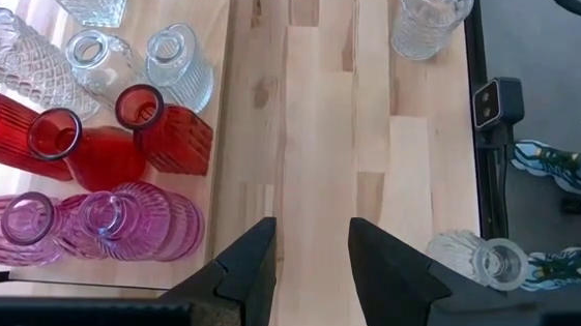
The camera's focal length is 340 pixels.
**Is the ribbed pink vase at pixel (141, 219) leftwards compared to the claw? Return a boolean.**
True

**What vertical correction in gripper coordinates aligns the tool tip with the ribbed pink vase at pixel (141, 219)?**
Down 2.2 inches

